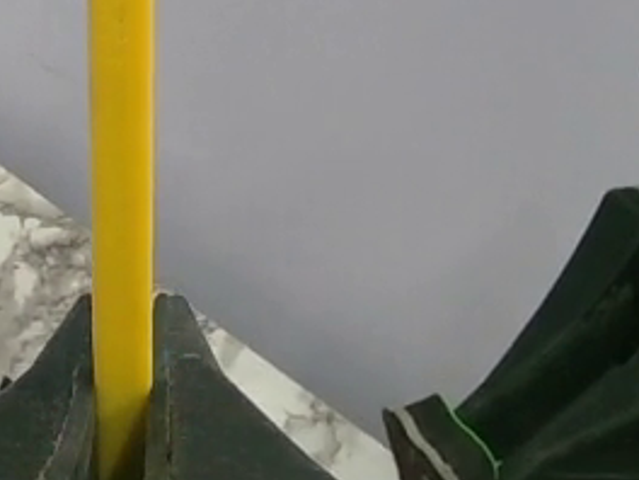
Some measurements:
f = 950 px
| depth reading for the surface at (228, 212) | 27.7 inches |
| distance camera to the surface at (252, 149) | 26.6 inches |
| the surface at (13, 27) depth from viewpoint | 26.2 inches |
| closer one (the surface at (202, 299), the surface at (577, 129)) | the surface at (577, 129) |
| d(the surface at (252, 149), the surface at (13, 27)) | 7.8 inches |
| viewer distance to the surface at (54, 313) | 23.9 inches |
